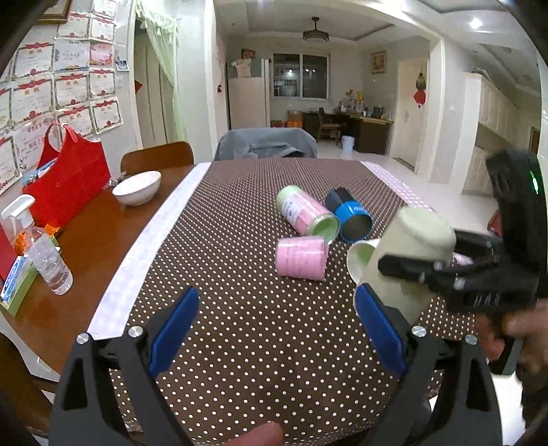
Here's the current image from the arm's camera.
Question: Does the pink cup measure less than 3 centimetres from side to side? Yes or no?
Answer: No.

